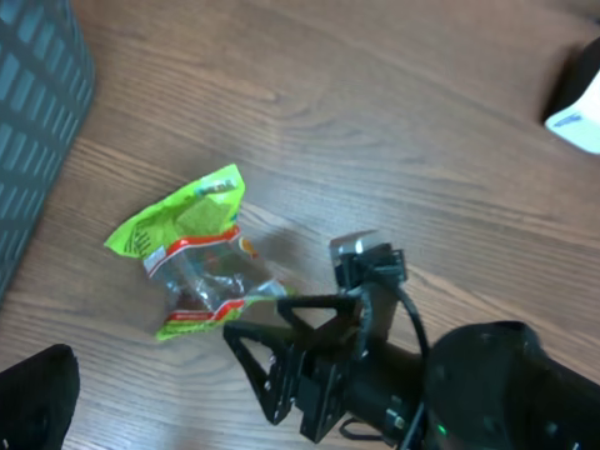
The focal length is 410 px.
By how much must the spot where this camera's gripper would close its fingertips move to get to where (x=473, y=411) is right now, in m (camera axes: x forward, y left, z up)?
(0.081, -0.079, -0.047)

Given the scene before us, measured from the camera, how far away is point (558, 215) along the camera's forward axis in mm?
503

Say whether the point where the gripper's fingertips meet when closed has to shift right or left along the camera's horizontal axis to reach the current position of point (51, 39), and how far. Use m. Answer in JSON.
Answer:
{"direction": "left", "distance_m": 0.156}

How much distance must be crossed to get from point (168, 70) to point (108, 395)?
338 mm

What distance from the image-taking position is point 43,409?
0.08m

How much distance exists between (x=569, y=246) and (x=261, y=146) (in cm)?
39.3

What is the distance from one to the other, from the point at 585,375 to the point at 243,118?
0.51 meters

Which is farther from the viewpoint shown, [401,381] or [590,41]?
[590,41]

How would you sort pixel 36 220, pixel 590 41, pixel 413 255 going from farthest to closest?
1. pixel 590 41
2. pixel 413 255
3. pixel 36 220

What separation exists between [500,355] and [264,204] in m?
0.29

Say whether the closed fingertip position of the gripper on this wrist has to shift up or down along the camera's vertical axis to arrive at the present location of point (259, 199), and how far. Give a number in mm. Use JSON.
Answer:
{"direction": "up", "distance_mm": 61}

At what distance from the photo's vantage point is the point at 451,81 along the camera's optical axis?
1.578 feet

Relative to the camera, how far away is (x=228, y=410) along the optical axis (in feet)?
1.38

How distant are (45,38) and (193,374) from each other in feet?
1.06

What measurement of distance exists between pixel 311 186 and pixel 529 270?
0.28 m

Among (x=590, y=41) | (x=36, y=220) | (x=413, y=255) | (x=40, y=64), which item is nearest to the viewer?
(x=40, y=64)

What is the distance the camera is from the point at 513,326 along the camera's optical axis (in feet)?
0.64

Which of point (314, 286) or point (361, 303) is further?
point (314, 286)

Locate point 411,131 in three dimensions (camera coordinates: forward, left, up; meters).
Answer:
(0.469, -0.127, 0.107)

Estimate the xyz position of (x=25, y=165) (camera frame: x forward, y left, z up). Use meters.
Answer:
(0.286, 0.200, 0.043)

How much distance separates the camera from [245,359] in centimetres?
29.6

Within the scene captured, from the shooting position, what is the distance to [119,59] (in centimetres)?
40.9

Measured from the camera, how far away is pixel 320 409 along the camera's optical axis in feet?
0.83

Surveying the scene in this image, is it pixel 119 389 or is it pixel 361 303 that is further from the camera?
pixel 119 389

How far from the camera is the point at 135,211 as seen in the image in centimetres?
40.8

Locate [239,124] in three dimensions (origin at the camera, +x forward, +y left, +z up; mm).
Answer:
(431, 65, 107)

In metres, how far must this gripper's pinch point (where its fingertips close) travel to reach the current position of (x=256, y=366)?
0.21
